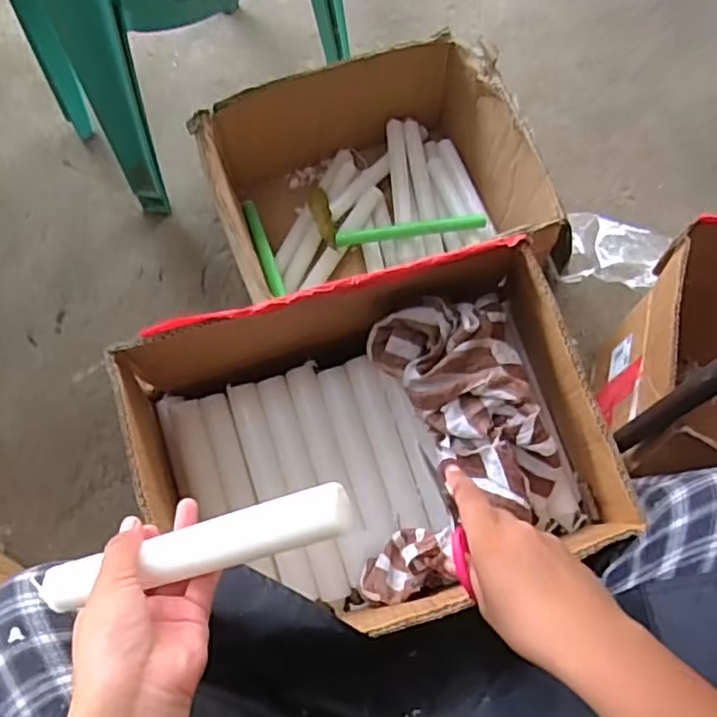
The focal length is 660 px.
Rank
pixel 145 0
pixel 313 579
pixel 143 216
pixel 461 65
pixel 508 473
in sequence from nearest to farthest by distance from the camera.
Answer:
pixel 508 473 < pixel 313 579 < pixel 145 0 < pixel 461 65 < pixel 143 216

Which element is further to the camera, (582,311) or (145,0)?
(582,311)

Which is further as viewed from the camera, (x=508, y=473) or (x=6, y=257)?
(x=6, y=257)

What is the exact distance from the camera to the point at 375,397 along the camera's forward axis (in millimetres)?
641

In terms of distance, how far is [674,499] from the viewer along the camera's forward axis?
1.595 feet

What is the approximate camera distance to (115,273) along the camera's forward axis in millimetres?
1119

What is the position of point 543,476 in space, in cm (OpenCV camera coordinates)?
(15.7, 10.0, 56.2)

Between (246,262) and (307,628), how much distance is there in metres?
0.550

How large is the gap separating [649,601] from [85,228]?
1056 millimetres

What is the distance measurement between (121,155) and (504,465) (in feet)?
2.602

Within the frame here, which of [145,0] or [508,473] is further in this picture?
[145,0]

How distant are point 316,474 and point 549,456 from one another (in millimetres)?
215

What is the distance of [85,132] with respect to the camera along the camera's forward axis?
117.5 cm

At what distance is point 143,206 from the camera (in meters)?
1.153

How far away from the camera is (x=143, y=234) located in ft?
3.757

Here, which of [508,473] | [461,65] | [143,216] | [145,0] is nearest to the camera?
[508,473]

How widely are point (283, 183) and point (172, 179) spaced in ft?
0.706

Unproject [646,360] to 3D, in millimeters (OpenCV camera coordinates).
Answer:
(359, 3, 821)

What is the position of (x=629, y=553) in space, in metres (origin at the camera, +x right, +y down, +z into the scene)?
(0.196, 0.141, 0.477)

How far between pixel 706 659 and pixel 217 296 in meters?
0.899

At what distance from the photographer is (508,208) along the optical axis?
1074mm

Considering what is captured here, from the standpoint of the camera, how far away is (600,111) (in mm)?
1222

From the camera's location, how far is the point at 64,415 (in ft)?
3.467
